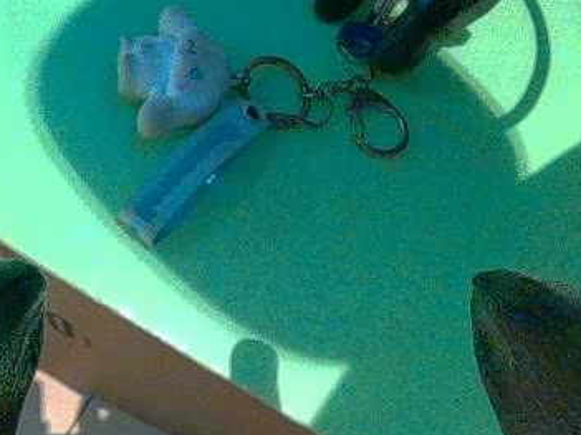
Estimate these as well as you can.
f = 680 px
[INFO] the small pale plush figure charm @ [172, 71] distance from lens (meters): 0.21
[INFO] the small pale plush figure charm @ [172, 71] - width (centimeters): 4
